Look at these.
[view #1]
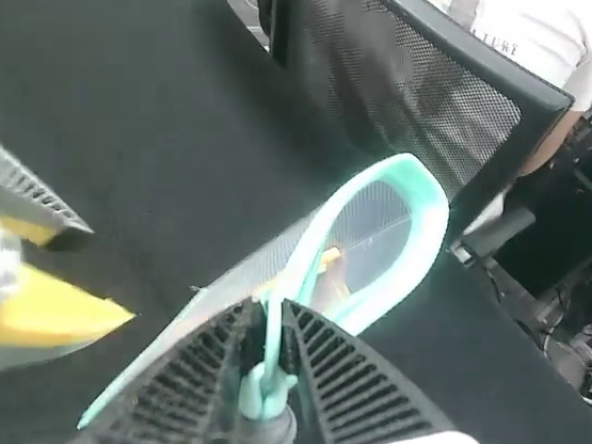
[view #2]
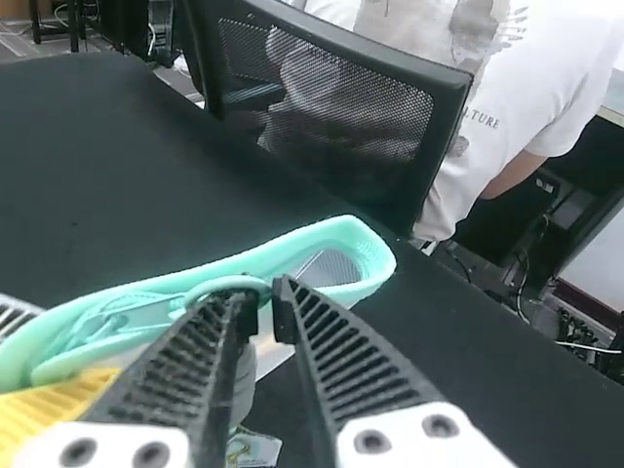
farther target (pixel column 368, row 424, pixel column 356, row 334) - Pixel column 356, row 334.
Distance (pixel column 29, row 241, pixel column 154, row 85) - 31.9 cm.
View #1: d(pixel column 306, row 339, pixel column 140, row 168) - 32.1 cm.
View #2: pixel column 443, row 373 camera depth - 36.2 cm.
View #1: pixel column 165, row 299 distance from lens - 33.5 cm.
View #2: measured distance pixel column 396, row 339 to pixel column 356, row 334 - 28.5 cm.
